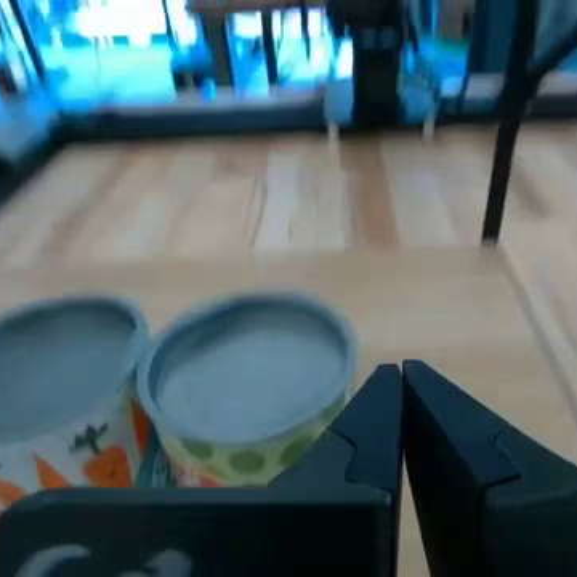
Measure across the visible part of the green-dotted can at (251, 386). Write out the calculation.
Actual size ≈ 6.1 cm
Edge pixels: (157, 429), (353, 340)
Size in the image = √((353 - 157)² + (429 - 340)²) = 215 px
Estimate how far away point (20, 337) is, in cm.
17.6
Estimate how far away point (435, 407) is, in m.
0.082
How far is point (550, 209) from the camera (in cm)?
43.6
